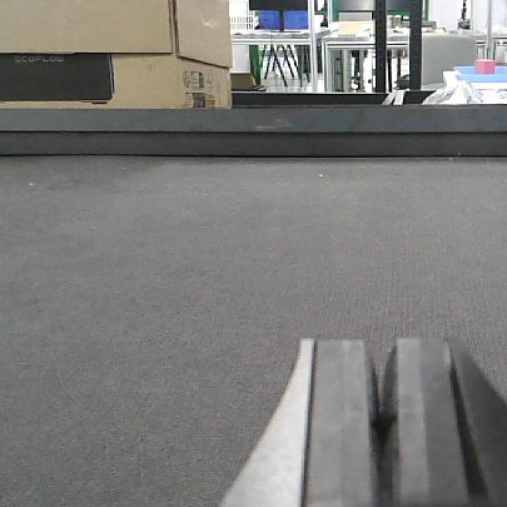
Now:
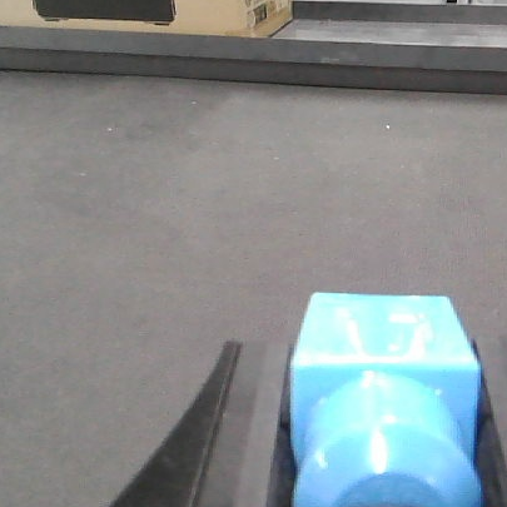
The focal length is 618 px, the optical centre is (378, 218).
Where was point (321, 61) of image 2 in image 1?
[255, 130]
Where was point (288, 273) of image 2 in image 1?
[208, 263]
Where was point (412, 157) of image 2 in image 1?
[344, 191]
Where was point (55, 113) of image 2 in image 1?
out of view
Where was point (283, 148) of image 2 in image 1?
[213, 190]
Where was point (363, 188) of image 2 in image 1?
[294, 210]
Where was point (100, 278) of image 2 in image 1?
out of view
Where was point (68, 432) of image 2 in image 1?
out of view
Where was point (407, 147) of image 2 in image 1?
[339, 186]
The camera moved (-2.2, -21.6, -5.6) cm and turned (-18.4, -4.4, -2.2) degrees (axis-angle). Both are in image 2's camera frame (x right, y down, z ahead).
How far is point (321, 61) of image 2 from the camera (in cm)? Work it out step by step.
Match in image 1: (255, 130)
Lens distortion: small
Corrected for the turn = (255, 130) rotated by (18.4, 4.4, 2.2) degrees = (302, -92)
Parallax in y = -92 - 61 = -153 px
Pixels from centre = -92 - 218 = -310 px
Depth = (focal length · move down - pixels from centre · move ahead) / parallax = (618 · (-21.6) - (-310) · (-5.6)) / (-153) = (-13348.8 - 1736) / (-153) = -15084.8 / (-153) = 98.6 cm
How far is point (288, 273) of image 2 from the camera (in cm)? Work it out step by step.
Match in image 1: (208, 263)
Lens distortion: small
Corrected for the turn = (208, 263) rotated by (18.4, 4.4, 2.2) degrees = (256, 56)
Parallax in y = 56 - 273 = -217 px
Pixels from centre = 56 - 218 = -162 px
Depth = (focal length · move down - pixels from centre · move ahead) / parallax = (618 · (-21.6) - (-162) · (-5.6)) / (-217) = (-13348.8 - 907.2) / (-217) = -14256 / (-217) = 65.7 cm
